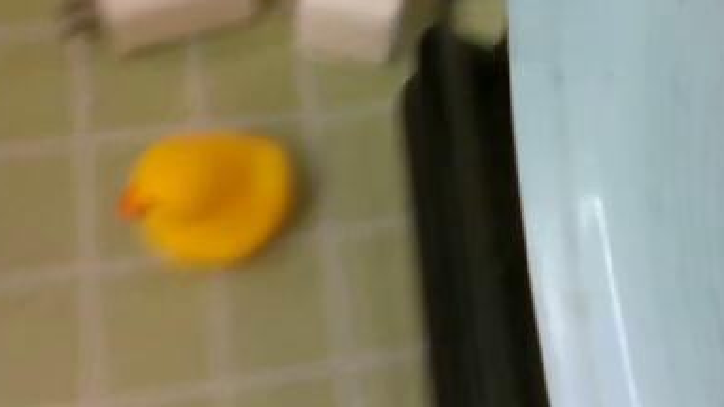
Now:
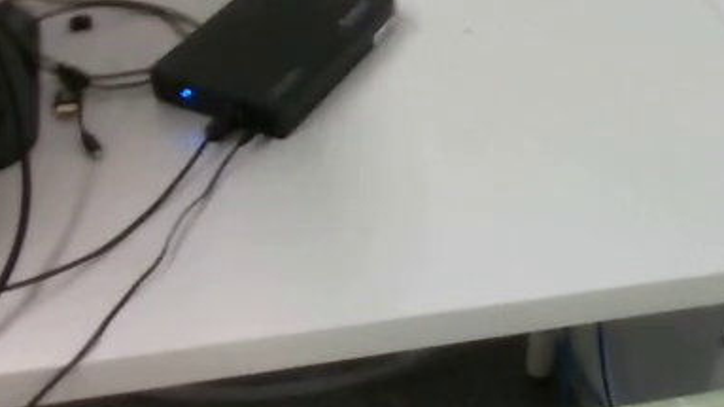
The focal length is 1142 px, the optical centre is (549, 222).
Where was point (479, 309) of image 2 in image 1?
out of view
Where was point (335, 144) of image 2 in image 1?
out of view
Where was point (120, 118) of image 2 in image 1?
out of view
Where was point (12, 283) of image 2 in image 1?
out of view
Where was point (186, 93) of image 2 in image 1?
out of view
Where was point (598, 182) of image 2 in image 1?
out of view
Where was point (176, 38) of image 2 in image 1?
out of view
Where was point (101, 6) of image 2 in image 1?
out of view
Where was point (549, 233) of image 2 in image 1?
out of view
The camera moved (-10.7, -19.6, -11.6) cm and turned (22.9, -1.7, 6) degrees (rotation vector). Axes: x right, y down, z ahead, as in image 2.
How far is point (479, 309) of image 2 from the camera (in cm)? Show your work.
In image 1: out of view, so can't triangulate
Estimated depth ≈ 79.8 cm
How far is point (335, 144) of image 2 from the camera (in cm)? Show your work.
In image 1: out of view, so can't triangulate
Estimated depth ≈ 90.7 cm
